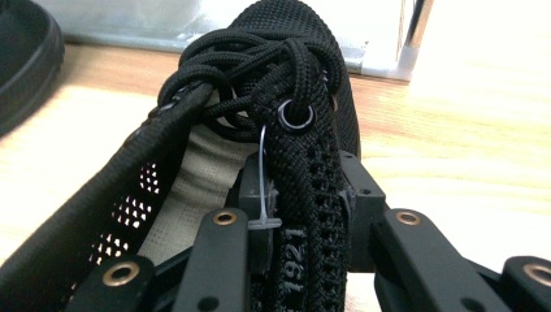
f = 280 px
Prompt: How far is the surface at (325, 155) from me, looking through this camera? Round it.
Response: 8 centimeters.

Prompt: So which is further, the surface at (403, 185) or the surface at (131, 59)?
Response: The surface at (131, 59).

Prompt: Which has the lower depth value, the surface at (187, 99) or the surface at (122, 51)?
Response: The surface at (187, 99).

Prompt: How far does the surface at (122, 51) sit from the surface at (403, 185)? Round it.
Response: 26 centimeters.

